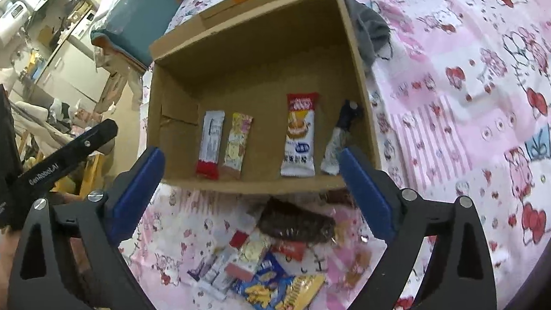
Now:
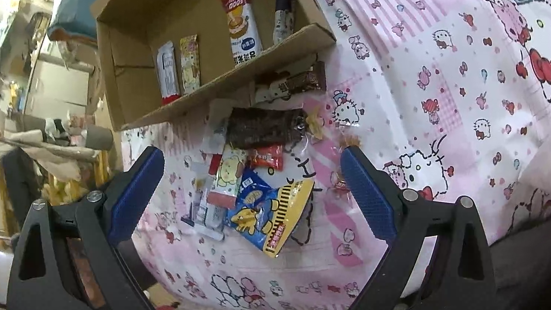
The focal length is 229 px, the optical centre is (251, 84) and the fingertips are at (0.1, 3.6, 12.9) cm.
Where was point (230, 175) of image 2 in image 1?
[253, 255]
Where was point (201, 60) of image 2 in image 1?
[249, 142]
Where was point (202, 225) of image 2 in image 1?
[208, 283]
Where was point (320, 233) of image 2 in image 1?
out of view
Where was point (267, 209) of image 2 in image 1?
[282, 291]
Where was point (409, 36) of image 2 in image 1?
[438, 182]
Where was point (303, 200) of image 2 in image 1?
[313, 291]
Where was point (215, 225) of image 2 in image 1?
[222, 288]
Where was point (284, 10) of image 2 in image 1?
[344, 129]
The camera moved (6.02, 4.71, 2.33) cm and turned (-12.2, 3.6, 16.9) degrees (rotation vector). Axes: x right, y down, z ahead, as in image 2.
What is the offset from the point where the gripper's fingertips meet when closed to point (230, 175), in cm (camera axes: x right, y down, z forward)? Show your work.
Same point in image 1: (253, 255)
Lens distortion: too large to triangulate
Depth ~ 22.0 cm
Right of the camera ~ -2.2 cm
Down from the camera ~ 9.3 cm
From the fingertips = (right, down, depth) - fingertips = (-2.2, 9.3, 22.0) - (0.1, 3.6, 12.9) = (-2.3, 5.7, 9.1) cm
If I closed now, would that point be between the fingertips? no
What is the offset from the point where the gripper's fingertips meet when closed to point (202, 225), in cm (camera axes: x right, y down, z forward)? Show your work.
Same point in image 1: (208, 283)
Lens distortion: too large to triangulate
Depth ~ 23.1 cm
Right of the camera ~ -5.9 cm
Down from the camera ~ 16.9 cm
From the fingertips = (right, down, depth) - fingertips = (-5.9, 16.9, 23.1) - (0.1, 3.6, 12.9) = (-6.0, 13.3, 10.2) cm
If I closed now, would that point be between the fingertips? no
